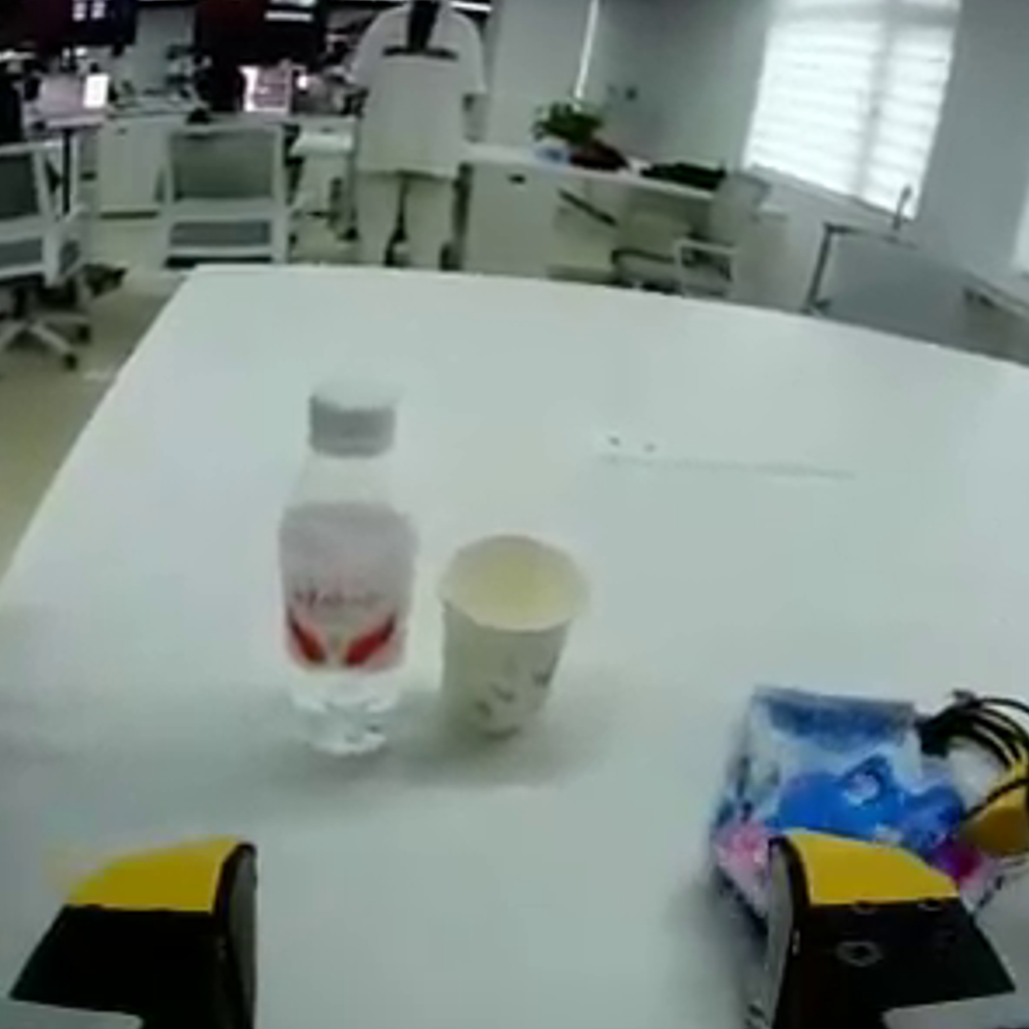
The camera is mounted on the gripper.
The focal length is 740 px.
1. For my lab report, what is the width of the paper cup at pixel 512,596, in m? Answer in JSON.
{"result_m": 0.055}
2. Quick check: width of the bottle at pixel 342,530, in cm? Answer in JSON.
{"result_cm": 5.1}
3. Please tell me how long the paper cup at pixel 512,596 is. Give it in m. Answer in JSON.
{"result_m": 0.097}
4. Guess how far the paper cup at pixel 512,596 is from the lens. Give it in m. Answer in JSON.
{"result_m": 0.335}
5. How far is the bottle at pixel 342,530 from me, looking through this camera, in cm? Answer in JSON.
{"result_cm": 27.2}
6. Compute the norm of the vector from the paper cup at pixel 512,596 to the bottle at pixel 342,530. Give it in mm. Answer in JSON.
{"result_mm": 95}
